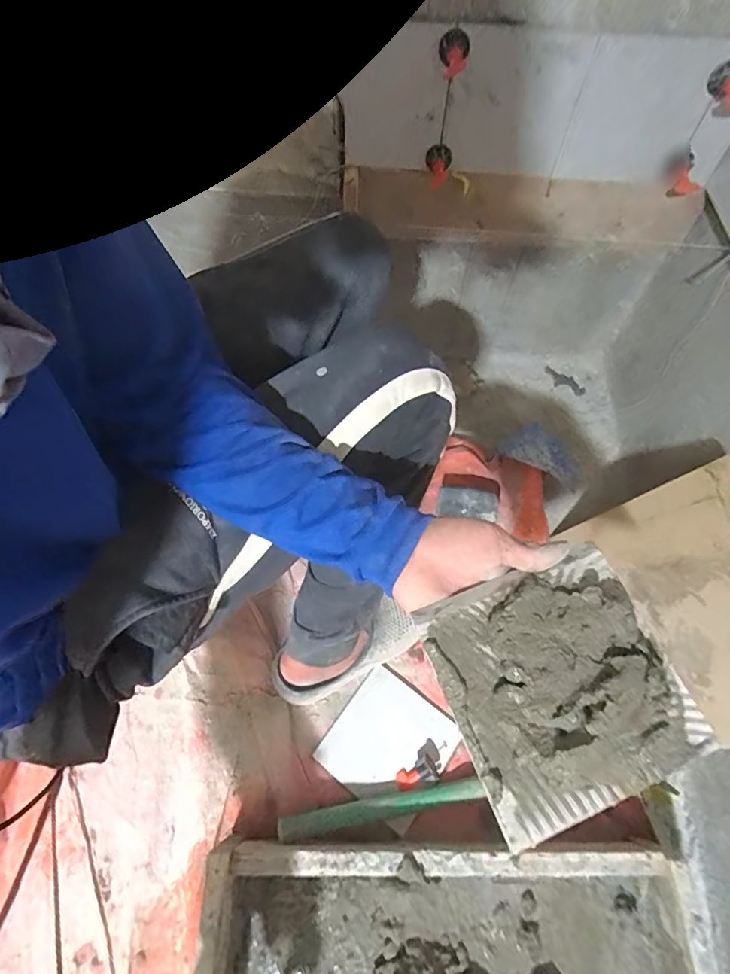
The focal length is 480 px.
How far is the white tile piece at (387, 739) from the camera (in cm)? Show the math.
Endpoints: (428, 699), (351, 794)
Real size: about 16.2 cm
Apparent size = sqrt((428 - 351)^2 + (794 - 699)^2) = 122 px
Depth = focal length * real size / apparent size = 480 * 16.2 / 122 = 63.7 cm
